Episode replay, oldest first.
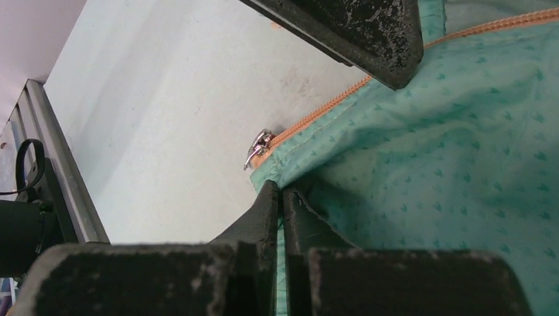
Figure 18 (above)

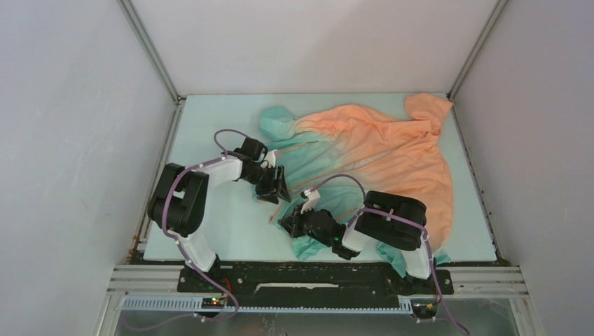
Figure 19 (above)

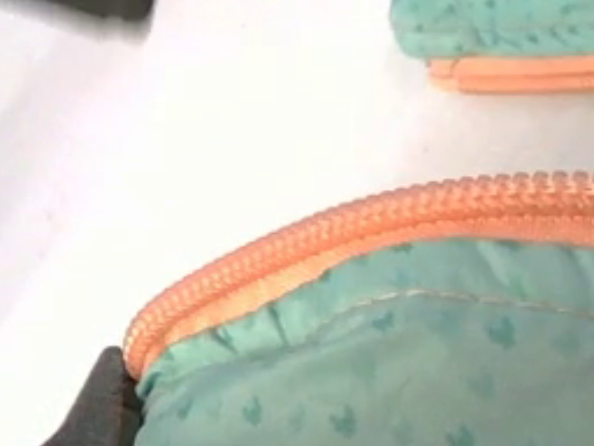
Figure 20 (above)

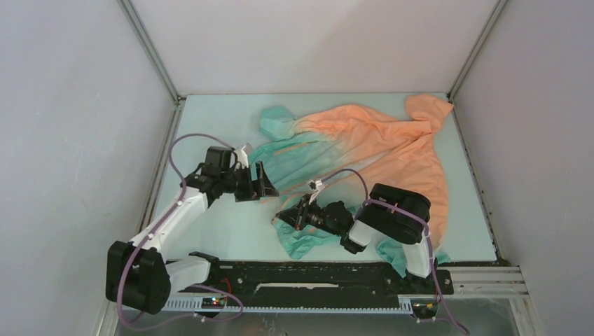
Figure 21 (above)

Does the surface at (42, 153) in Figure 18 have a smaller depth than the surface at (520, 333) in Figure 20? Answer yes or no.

No

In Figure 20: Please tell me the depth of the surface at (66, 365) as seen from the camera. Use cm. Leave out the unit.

28.5

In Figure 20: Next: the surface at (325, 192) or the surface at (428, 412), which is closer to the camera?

surface at (428, 412)

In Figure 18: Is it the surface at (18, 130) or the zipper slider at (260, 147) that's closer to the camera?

zipper slider at (260, 147)

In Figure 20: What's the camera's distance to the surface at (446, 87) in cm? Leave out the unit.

23.4

